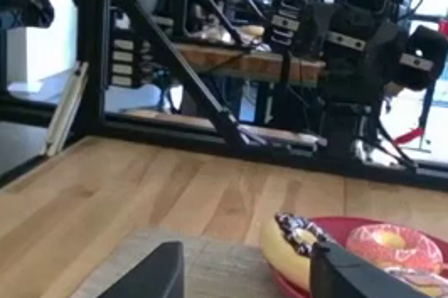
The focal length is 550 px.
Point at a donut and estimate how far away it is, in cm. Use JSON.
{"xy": [389, 246], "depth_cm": 48.0}
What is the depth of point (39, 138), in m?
0.804
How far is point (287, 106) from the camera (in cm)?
175.0
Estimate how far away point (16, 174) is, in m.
0.644
